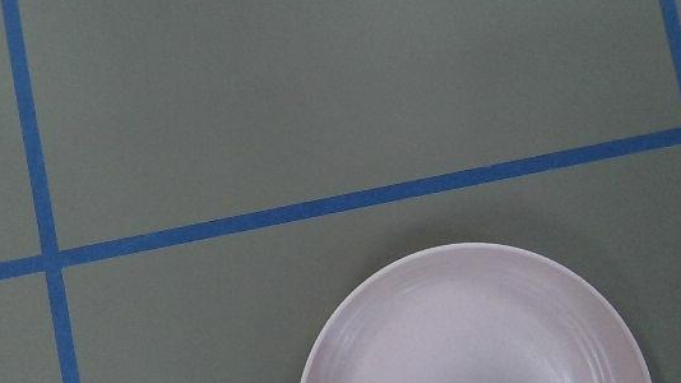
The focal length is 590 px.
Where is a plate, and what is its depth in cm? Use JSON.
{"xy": [480, 354], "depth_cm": 35.0}
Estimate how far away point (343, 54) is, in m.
0.367
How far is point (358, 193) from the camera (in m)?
0.362
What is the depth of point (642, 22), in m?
0.370
